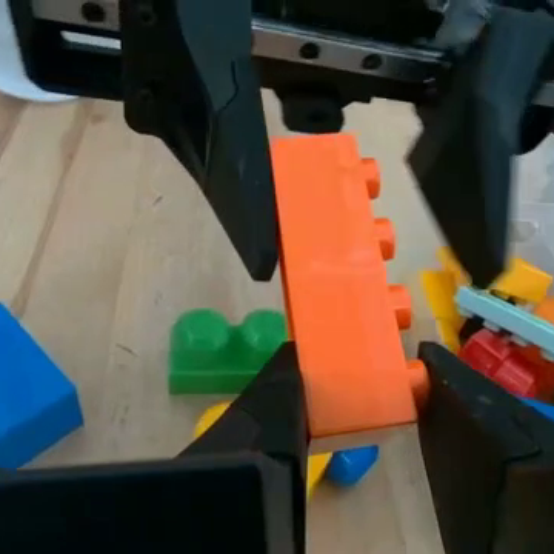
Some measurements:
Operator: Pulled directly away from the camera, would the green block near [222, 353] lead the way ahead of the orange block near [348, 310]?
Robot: Yes
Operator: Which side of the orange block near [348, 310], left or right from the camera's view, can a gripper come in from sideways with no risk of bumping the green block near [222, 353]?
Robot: Right
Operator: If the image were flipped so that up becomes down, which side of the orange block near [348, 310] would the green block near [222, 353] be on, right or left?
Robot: Left
